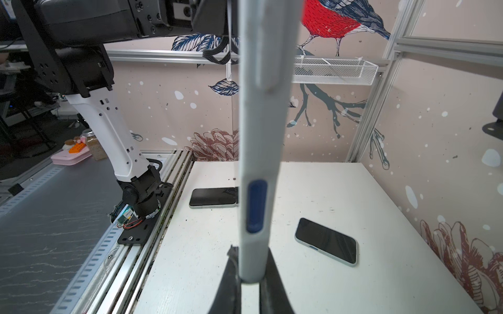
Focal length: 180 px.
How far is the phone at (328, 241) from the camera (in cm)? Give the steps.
True size ≈ 7.0 cm
Endpoints: (323, 254), (333, 230)
Size in the image = sqrt((333 - 323)^2 + (254 - 230)^2) = 26 px
Depth = focal length * true size / size in the image = 180 * 7.0 / 26 = 48.5 cm
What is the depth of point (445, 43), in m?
0.406
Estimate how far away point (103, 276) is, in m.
0.394
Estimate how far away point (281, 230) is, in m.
0.492
